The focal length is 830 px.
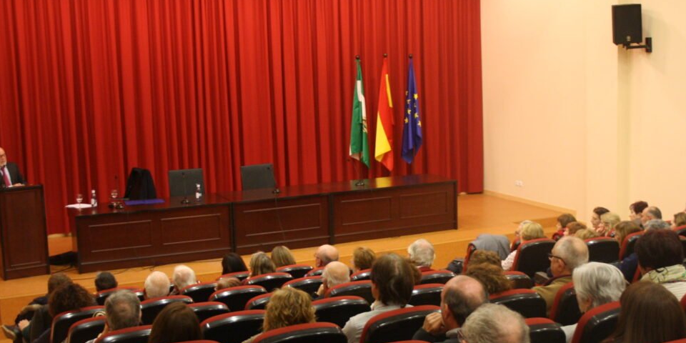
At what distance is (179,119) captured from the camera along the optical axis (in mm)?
10707

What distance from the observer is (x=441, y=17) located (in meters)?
11.8

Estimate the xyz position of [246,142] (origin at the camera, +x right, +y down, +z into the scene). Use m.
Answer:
(-1.26, -0.38, 10.99)

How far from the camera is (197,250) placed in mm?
8466

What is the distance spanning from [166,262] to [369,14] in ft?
15.9

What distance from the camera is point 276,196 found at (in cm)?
873

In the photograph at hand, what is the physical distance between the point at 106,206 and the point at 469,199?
5255mm

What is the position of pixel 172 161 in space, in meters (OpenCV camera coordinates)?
(-2.16, -0.12, 10.73)

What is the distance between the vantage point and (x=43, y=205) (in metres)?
7.79

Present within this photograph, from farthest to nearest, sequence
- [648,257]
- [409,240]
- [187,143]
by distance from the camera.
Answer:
[187,143], [409,240], [648,257]

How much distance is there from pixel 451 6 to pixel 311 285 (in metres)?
7.81

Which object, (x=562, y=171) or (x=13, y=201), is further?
(x=562, y=171)

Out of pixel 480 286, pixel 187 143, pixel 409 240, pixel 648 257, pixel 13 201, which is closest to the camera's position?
pixel 480 286

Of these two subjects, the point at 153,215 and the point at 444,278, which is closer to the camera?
the point at 444,278

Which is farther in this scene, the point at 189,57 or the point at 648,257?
the point at 189,57

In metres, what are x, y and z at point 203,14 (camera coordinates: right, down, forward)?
(-1.75, -1.96, 10.62)

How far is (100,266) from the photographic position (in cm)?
813

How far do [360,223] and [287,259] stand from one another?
3156mm

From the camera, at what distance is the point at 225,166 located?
433 inches

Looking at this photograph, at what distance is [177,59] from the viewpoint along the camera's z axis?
10584 millimetres

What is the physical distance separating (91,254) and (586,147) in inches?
226

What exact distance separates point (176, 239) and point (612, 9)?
202 inches

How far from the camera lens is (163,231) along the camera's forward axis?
8.33 meters
